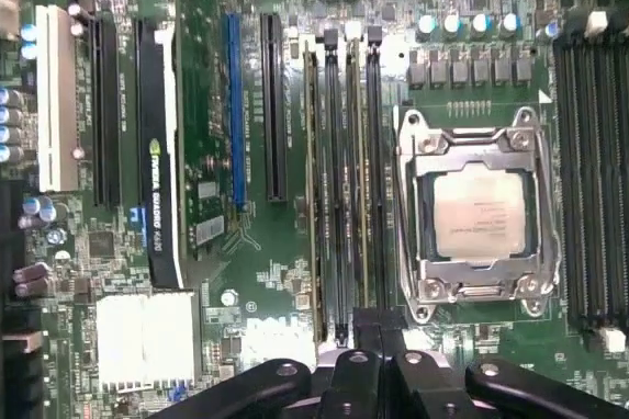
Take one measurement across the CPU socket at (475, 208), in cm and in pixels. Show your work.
Physical size ≈ 8.3 cm
Edge pixels: (472, 128), (480, 301)
Size in pixels = √((480 − 472)² + (301 − 128)²) = 173 px
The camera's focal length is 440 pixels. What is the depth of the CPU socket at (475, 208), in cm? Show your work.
Distance = focal length × physical size / size in pixels = 440 × 8.3 / 173 = 21.1 cm
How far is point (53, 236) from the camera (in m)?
0.207
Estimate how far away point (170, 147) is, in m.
0.143
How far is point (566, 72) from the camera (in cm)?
21.2
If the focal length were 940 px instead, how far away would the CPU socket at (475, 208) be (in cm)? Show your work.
Distance = focal length × physical size / size in pixels = 940 × 8.3 / 173 = 45.1 cm
